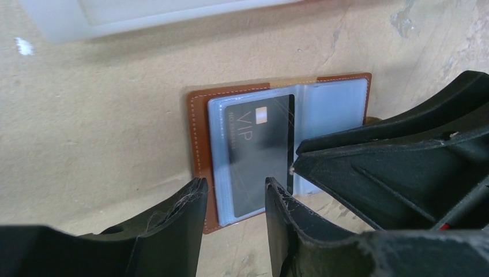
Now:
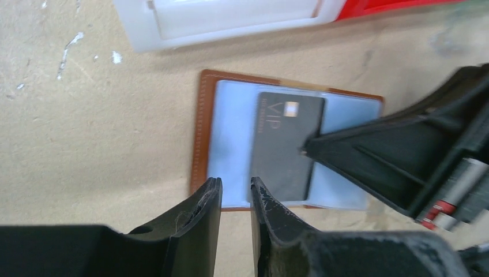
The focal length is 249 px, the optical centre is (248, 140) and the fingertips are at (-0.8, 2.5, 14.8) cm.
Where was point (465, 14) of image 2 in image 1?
out of view
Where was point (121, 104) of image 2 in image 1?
[43, 110]
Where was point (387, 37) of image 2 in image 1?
[354, 16]
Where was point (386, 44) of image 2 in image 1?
[353, 23]
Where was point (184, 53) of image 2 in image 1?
[125, 39]
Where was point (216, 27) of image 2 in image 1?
[166, 8]
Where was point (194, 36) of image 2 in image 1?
[136, 19]
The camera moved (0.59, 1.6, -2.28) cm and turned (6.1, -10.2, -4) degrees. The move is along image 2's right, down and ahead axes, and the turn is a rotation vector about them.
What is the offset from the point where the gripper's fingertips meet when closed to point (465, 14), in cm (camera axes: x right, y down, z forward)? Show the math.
Same point in image 1: out of view, so can't triangulate
Estimated depth ≈ 22.3 cm
Right of the camera ≈ 19.7 cm
Down from the camera ≈ -11.5 cm
Offset = (right, down, depth) - fingertips = (19.7, -11.5, 22.3) - (-0.8, 2.5, 14.8) = (20.5, -14.0, 7.5) cm
If I closed now, would that point be between the fingertips? no
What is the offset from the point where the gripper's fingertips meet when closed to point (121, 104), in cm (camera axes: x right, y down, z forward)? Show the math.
Same point in image 1: (43, 110)
Lens distortion: small
With the camera's turn undone = (43, 110) rotated by (-6.1, 10.2, 4) degrees = (111, 128)
Parallax in y = 128 - 104 = 24 px
Pixels from centre = 128 - 140 = -12 px
Depth = (focal length * move down - pixels from centre * move ahead) / parallax = (249 * 1.6 - (-12) * (-2.28)) / 24 = (398.4 - 27.36) / 24 = 371.04 / 24 = 15.5 cm
Right of the camera = (x - centre x) * depth / focal length = (121 - 248) * 15.5 / 249 = -7.9 cm
Down from the camera = (y - centre y) * depth / focal length = (104 - 140) * 15.5 / 249 = -2.2 cm
Offset = (right, down, depth) - fingertips = (-7.9, -2.2, 15.5) - (-0.8, 2.5, 14.8) = (-7.1, -4.7, 0.7) cm
If I closed now, would that point be between the fingertips? no
